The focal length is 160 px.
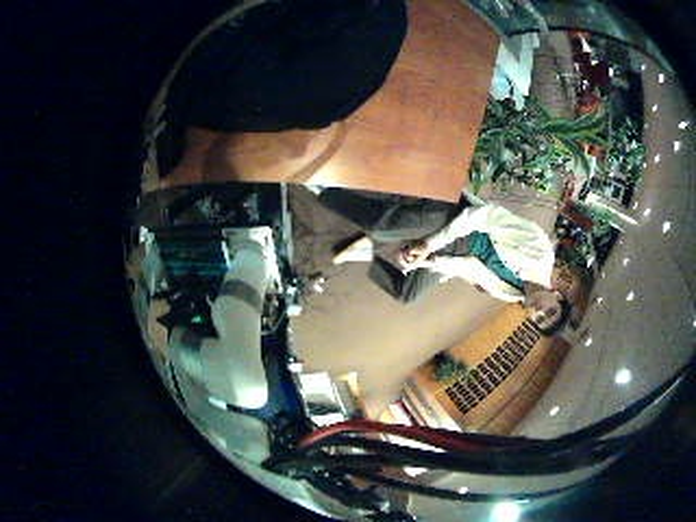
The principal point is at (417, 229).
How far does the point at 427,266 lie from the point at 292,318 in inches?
55.00

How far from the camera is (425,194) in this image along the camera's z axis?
40.4cm

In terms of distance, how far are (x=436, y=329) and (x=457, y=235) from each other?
9.275ft

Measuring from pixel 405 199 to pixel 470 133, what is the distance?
63.9 centimetres

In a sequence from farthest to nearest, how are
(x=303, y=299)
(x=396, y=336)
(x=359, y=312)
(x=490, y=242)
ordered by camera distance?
(x=396, y=336), (x=359, y=312), (x=303, y=299), (x=490, y=242)

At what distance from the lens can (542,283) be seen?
0.613m

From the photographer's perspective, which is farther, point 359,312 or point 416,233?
point 359,312

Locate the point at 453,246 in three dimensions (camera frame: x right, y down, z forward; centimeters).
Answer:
(19.0, 9.0, 84.9)

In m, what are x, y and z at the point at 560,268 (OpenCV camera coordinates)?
(5.925, 1.610, 5.308)

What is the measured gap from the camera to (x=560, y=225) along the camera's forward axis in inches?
164.31

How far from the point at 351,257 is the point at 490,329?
5.049 m

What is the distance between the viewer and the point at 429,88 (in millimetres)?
284

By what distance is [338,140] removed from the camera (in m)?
0.252

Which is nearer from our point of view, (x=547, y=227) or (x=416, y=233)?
(x=416, y=233)

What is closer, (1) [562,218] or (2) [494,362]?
(2) [494,362]

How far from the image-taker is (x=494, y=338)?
4.042 metres

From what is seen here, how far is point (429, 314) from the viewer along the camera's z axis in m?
2.396

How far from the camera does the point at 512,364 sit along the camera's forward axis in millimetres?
3402

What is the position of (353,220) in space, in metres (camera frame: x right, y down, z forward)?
(-0.250, -0.036, 0.609)

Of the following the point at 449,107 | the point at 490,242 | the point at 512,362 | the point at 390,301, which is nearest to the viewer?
the point at 449,107

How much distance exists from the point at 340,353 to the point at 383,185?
7.813 ft

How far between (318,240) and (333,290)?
516 mm

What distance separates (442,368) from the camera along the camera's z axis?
3.232 meters
